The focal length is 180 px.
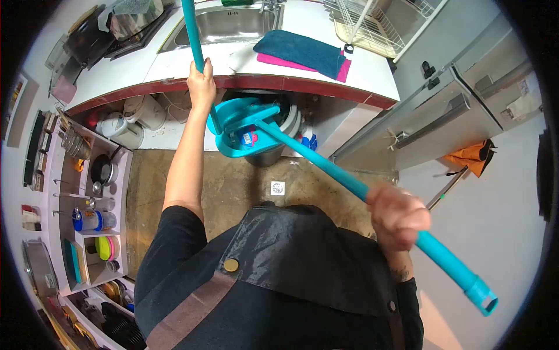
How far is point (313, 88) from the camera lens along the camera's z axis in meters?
0.491

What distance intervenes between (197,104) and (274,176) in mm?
1009

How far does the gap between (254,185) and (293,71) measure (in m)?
0.932

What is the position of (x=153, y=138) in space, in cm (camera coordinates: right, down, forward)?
(-102.3, -30.6, 121.0)

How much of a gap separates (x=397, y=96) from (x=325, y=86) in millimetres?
257

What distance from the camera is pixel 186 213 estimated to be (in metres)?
0.272

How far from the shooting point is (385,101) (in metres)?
0.493

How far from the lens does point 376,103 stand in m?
0.512

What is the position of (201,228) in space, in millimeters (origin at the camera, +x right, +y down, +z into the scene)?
(-122, 85, 264)

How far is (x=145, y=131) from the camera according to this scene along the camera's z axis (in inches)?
47.64

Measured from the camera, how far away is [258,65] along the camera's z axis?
0.440 metres

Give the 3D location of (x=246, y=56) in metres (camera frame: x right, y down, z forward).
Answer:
(-0.091, -0.351, 0.443)

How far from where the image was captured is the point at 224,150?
563 millimetres

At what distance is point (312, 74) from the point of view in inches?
17.65

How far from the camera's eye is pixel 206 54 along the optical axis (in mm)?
442
